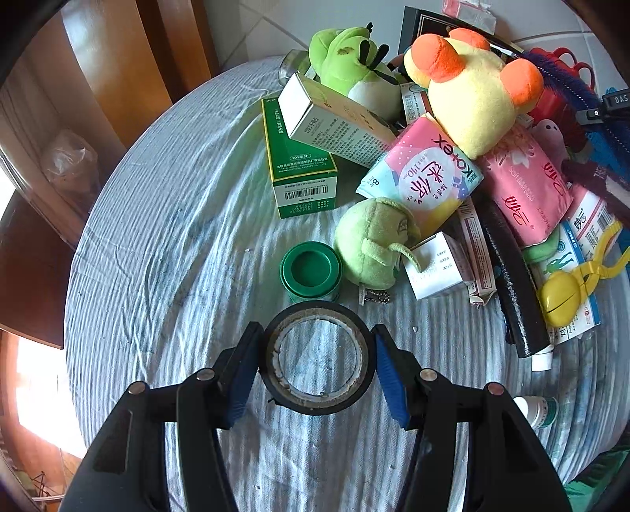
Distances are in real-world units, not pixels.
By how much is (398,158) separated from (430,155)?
0.086ft

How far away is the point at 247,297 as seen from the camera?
0.198 metres

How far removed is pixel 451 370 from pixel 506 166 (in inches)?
7.28

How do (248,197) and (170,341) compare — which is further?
(248,197)

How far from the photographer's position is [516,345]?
0.494 ft

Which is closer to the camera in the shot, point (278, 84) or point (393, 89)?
point (393, 89)

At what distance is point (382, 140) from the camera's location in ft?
0.606

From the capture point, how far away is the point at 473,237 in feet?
0.588

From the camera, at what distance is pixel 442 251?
14.2 centimetres

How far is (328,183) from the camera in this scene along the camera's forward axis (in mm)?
196

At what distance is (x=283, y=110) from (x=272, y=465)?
0.295 m

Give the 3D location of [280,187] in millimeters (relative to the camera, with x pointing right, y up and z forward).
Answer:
(-28, 66, 189)

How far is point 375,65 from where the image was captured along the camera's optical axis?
0.614ft

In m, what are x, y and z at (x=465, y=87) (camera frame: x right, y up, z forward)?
(0.108, 0.130, 0.111)

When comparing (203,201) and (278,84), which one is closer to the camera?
(203,201)

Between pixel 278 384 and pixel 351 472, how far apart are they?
12.1 cm

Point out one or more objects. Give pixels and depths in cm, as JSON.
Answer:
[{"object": "pale striped cloth", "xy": [177, 256], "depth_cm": 21.6}]

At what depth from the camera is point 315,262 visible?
0.532 feet
